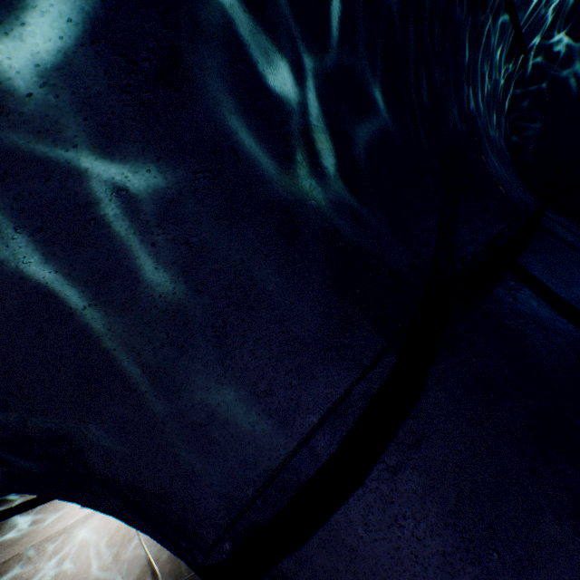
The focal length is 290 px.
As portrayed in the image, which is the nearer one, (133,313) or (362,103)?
(133,313)

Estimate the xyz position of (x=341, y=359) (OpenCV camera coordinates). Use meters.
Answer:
(0.19, 0.26, 1.09)

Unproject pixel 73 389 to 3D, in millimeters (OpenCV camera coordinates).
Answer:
(-793, 364, 1064)

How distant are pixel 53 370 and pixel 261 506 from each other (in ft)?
2.91

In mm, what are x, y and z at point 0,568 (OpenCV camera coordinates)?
(-3116, 2999, 3121)

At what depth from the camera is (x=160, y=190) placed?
3.35ft

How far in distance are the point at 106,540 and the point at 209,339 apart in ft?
17.2

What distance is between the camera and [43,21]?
33.1 inches

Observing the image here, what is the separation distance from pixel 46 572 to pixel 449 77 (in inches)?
279

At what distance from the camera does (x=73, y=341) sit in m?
1.02

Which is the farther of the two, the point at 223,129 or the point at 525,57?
the point at 525,57

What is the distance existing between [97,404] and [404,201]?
166 cm

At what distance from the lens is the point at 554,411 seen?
1.07 metres

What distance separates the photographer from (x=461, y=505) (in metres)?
0.94

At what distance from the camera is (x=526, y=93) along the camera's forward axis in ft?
18.0

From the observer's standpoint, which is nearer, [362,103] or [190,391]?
[190,391]

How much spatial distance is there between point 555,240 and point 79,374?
155 inches

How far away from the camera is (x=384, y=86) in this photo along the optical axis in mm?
1748

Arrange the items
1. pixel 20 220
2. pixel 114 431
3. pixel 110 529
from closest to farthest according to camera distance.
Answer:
pixel 20 220 < pixel 114 431 < pixel 110 529

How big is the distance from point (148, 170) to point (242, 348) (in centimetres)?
71

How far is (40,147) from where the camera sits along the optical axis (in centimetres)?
89

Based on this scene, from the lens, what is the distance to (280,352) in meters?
1.08

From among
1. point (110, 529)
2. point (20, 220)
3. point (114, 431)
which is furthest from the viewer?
point (110, 529)
